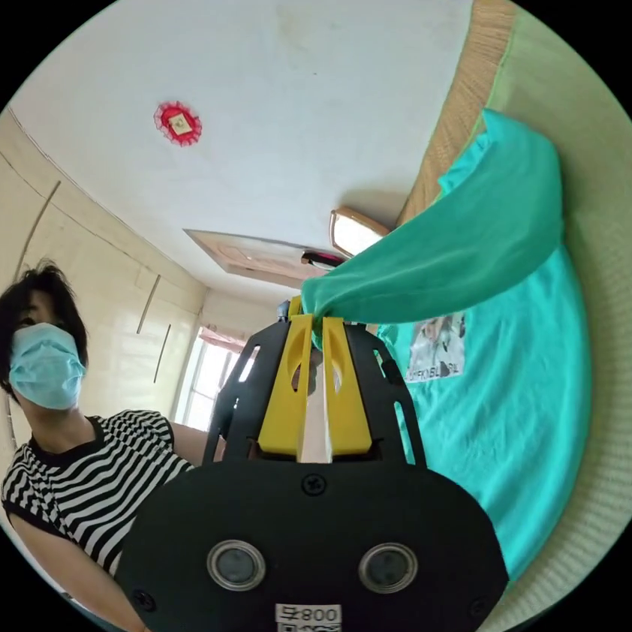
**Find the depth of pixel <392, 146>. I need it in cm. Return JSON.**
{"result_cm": 59.9}

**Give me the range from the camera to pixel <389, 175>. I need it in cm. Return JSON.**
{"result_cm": 73.4}

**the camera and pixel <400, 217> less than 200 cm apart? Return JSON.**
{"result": true}

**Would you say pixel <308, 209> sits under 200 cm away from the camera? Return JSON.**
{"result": true}

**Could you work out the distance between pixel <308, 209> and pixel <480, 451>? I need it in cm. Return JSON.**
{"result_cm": 121.5}

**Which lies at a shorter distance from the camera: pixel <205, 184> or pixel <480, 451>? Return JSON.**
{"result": "pixel <480, 451>"}

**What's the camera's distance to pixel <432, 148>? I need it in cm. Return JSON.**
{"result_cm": 53.6}

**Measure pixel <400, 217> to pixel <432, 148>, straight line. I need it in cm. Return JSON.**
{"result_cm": 41.9}

